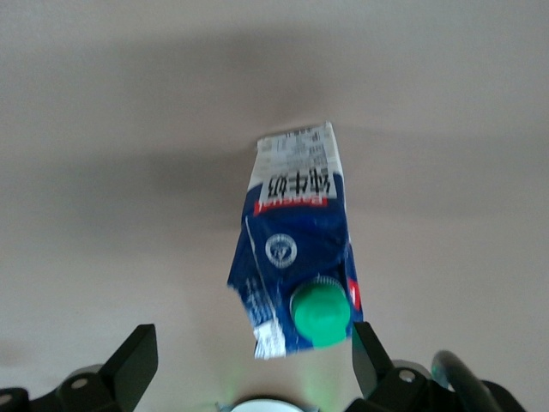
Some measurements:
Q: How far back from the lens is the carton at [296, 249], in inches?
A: The camera sees the carton at [296, 249] at a depth of 7.1 in.
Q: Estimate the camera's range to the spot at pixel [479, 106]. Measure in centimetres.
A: The z-distance from the camera to the spot at pixel [479, 106] is 30.7 cm.
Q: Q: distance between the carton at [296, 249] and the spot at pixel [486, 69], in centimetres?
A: Taking depth into account, the carton at [296, 249] and the spot at pixel [486, 69] are 25.2 cm apart.
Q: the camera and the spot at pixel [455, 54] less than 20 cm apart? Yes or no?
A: No
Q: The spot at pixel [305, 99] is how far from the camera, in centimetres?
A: Relative to the camera, the spot at pixel [305, 99] sits at a depth of 31.5 cm.
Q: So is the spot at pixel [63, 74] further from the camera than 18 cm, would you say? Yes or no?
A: Yes
